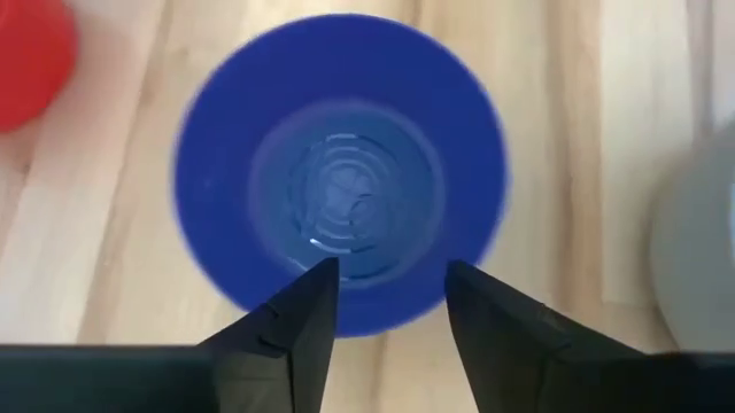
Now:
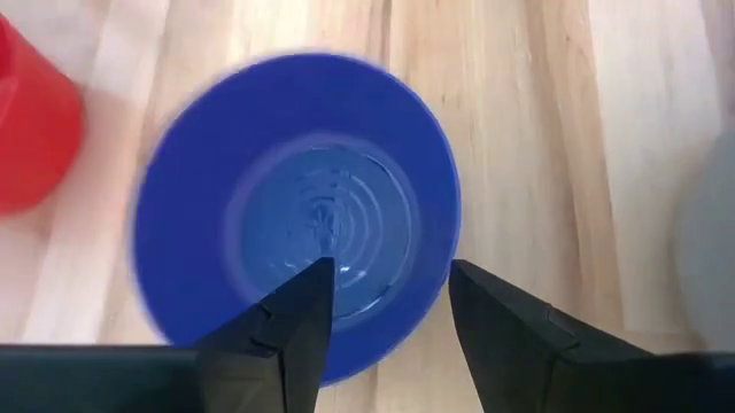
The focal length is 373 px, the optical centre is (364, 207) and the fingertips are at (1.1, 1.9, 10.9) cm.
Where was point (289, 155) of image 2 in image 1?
[315, 115]
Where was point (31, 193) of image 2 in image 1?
[11, 117]
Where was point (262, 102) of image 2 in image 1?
[301, 60]
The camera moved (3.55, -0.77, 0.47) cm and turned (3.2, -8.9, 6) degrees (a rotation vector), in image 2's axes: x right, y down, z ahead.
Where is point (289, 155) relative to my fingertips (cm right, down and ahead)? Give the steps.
In image 1: (315, 115)
Lens distortion: small
With the camera's turn undone = (315, 115) rotated by (-3.2, 8.9, -6) degrees = (365, 140)
Parallax in x = 365 - 289 = 76 px
Pixels from centre = 365 - 364 = 1 px
Depth = (focal length * move right - pixels from centre * move ahead) / parallax = (373 * 3.55 - 1 * 0.47) / 76 = (1324.15 - 0.47) / 76 = 1323.68 / 76 = 17.4 cm
Right of the camera = (x - centre x) * depth / focal length = (289 - 364) * 17.4 / 373 = -3.5 cm
Down from the camera = (y - centre y) * depth / focal length = (155 - 207) * 17.4 / 373 = -2.4 cm
Offset = (right, down, depth) - fingertips = (-3.5, -2.4, 17.4) - (1.1, 1.9, 10.9) = (-4.6, -4.3, 6.5) cm
Between the fingers? no
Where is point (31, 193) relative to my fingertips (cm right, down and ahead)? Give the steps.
In image 1: (11, 117)
Lens distortion: small
With the camera's turn undone = (11, 117) rotated by (-3.2, 8.9, -6) degrees = (105, 178)
Parallax in x = 105 - 31 = 74 px
Pixels from centre = 105 - 364 = -259 px
Depth = (focal length * move right - pixels from centre * move ahead) / parallax = (373 * 3.55 - (-259) * 0.47) / 74 = (1324.15 - (-121.73)) / 74 = 1445.88 / 74 = 19.5 cm
Right of the camera ~ -17.7 cm
Down from the camera ~ -0.8 cm
Offset = (right, down, depth) - fingertips = (-17.7, -0.8, 19.5) - (1.1, 1.9, 10.9) = (-18.8, -2.7, 8.6) cm
Between the fingers? no
